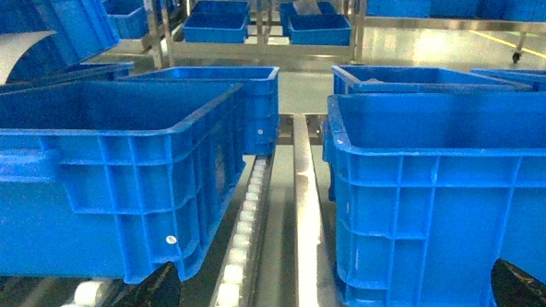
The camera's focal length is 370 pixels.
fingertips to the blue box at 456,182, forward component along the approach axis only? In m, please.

0.185 m in the pointing direction.

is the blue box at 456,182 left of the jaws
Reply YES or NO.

NO

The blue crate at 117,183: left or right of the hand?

I'd say left.

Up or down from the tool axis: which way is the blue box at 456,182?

For pointing at the blue box at 456,182, the required vertical shift in the gripper's frame is down.

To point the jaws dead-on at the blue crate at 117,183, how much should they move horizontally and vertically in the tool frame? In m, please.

Move 0.177 m to the left and 0.096 m down.

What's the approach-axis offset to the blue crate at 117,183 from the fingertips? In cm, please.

About 22.2 cm along the axis.

